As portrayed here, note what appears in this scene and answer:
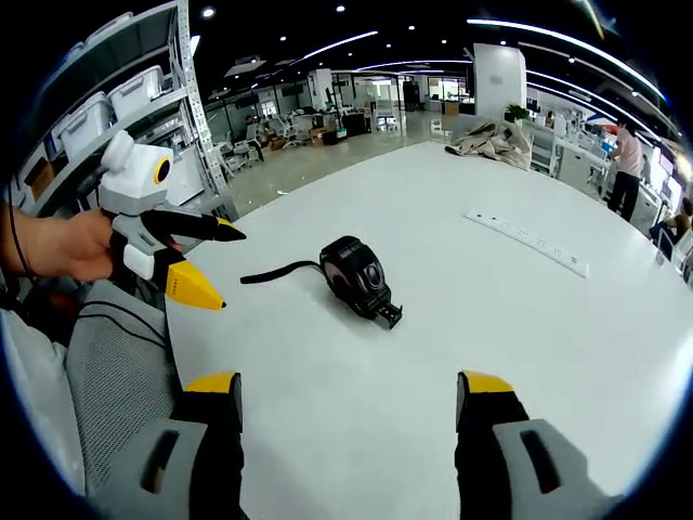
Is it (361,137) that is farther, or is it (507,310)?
(361,137)

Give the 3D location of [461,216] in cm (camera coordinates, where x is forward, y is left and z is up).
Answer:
(42.4, -22.8, 10.5)

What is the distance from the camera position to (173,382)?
0.769 feet

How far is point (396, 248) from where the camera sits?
1.221 feet

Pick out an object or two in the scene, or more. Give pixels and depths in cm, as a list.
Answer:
- tape measure (356, 275): 24.1 cm

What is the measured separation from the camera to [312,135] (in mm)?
4067

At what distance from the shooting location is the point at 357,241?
10.19 inches

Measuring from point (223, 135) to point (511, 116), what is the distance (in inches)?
231.96

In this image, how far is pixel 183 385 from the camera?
0.22 m

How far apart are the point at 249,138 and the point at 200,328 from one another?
15.616ft

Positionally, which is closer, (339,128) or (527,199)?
(527,199)

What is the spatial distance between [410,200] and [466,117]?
2.928 feet

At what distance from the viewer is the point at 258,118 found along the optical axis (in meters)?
4.51

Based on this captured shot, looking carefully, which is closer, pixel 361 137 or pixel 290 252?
pixel 290 252

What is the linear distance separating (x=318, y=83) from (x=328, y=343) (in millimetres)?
6041

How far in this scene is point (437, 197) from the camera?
0.49m

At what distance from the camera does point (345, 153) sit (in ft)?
11.52

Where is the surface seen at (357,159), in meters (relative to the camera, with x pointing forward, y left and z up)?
(3.121, -0.105, 1.587)
